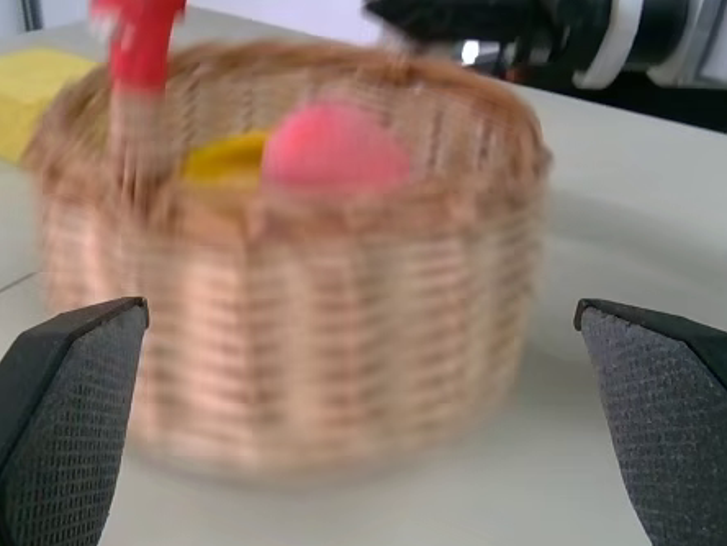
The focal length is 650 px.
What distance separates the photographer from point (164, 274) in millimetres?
185

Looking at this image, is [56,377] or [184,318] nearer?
[56,377]

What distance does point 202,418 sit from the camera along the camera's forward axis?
20.9 cm

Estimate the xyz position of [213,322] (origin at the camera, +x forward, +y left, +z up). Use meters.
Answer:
(0.189, 0.045, -0.015)

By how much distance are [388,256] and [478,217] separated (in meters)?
0.03

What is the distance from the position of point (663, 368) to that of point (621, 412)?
0.01 meters

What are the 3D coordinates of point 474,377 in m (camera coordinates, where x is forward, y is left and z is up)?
(0.246, -0.041, -0.039)

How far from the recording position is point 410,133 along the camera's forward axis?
30.5 centimetres

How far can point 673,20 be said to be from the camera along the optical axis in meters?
0.29

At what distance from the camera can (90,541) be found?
7.6 centimetres

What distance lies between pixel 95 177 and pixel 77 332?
12.4 cm

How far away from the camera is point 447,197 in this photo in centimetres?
20.0

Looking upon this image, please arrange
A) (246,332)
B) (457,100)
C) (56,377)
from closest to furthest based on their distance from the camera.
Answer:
(56,377), (246,332), (457,100)

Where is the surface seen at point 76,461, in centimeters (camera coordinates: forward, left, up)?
(7.2, 3.3, -2.2)

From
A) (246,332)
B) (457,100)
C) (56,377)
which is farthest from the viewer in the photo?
(457,100)

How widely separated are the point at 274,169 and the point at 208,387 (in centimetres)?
9.0

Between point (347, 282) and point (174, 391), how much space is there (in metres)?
0.07

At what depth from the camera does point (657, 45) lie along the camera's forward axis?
294 mm

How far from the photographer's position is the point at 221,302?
18.5 cm

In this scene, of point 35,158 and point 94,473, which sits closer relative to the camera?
point 94,473

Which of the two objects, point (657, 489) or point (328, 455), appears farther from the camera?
point (328, 455)

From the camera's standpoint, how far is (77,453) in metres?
0.07
